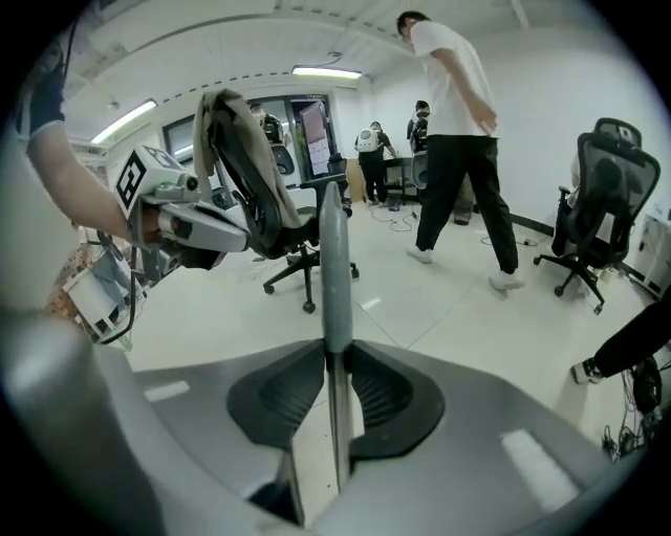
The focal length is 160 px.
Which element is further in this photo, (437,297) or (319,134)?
(319,134)

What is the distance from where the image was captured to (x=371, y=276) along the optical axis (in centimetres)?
101.9

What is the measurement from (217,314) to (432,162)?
161.3 cm

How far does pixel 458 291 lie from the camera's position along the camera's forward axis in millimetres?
759

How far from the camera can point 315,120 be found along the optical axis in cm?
283.8

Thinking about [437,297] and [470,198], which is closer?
[437,297]

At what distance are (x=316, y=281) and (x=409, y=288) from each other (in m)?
0.602

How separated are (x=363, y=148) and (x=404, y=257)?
81.36 inches

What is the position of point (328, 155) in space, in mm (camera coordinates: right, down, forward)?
(-286, -2509, 3200)

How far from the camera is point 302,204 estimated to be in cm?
245.0

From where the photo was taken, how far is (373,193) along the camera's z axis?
9.208ft

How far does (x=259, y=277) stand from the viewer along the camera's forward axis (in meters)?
1.217

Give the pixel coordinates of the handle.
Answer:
(333, 262)

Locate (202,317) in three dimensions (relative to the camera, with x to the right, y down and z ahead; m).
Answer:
(-0.969, 0.379, 0.861)

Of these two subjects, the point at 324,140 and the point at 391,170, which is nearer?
the point at 391,170

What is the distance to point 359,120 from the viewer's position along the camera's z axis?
8.866 ft

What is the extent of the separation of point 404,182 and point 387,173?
0.373 m

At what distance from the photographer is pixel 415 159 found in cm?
160.8
